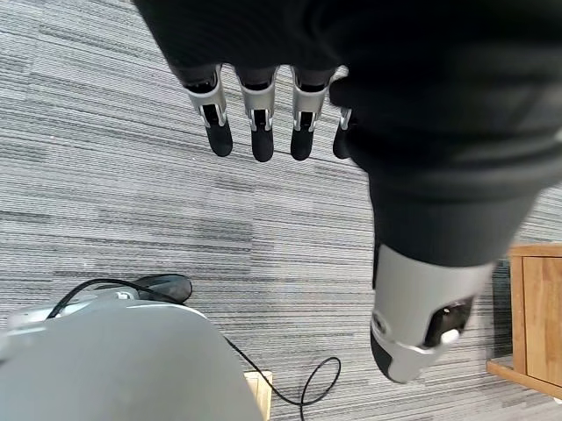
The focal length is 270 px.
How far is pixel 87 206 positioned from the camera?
1.772 ft

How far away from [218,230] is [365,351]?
19.48 inches

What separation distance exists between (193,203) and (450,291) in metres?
0.582

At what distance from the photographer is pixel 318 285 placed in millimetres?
672

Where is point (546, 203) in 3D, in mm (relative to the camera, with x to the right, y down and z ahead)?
(1066, -92, 1100)

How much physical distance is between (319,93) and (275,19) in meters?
0.085

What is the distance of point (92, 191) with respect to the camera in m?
0.545

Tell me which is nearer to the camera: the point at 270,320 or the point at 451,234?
the point at 451,234

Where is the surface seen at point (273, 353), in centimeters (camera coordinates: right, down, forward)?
(-2.8, 29.1, 61.9)

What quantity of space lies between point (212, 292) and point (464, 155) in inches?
23.30

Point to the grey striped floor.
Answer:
(105, 192)

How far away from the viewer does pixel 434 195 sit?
0.074 metres

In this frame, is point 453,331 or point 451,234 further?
point 453,331

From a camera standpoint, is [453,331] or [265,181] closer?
[453,331]

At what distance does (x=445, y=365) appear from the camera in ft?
2.589

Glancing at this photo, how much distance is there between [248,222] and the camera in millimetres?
633

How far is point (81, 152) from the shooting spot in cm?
54.4

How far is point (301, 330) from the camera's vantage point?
0.650 meters
